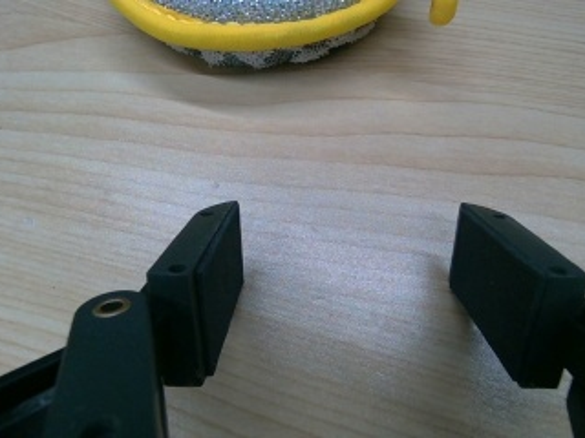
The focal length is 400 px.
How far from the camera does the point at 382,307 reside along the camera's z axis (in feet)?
0.343

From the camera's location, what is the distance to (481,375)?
0.095 meters

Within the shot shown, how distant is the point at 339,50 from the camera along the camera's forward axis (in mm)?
153

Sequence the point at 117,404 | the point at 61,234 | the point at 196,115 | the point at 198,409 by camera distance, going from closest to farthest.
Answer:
the point at 117,404
the point at 198,409
the point at 61,234
the point at 196,115

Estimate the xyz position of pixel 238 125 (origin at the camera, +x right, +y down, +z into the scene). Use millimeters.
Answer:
(-18, -32, 137)

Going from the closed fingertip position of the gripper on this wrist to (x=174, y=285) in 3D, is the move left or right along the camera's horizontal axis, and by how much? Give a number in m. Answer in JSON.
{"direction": "left", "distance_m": 0.035}

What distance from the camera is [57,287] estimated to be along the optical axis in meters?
0.112

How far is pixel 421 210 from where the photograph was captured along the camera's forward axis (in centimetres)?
11.8

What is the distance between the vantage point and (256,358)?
100 millimetres

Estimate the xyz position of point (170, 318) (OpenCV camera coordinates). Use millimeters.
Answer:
(-20, 17, 68)

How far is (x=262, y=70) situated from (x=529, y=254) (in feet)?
0.379

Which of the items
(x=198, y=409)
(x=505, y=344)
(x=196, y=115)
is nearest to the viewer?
(x=505, y=344)

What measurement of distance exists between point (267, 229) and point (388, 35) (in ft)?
0.320

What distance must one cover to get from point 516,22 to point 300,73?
9.5 centimetres

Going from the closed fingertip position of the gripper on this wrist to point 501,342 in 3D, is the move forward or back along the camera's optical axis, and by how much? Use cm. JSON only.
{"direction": "back", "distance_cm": 3.9}

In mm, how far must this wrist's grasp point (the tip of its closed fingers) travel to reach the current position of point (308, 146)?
37

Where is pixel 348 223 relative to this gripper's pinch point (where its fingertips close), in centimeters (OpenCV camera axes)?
(0.1, -0.5, 0.5)

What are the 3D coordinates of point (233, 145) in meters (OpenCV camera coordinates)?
(-0.019, -0.024, 0.133)

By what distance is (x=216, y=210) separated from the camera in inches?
3.55

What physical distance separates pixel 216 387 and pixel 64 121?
105mm

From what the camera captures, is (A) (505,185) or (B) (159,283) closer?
(B) (159,283)

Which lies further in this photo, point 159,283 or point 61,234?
point 61,234

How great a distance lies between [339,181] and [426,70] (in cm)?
6.1

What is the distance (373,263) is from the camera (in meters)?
0.111

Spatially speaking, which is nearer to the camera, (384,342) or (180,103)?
(384,342)

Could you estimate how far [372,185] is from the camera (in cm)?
12.3
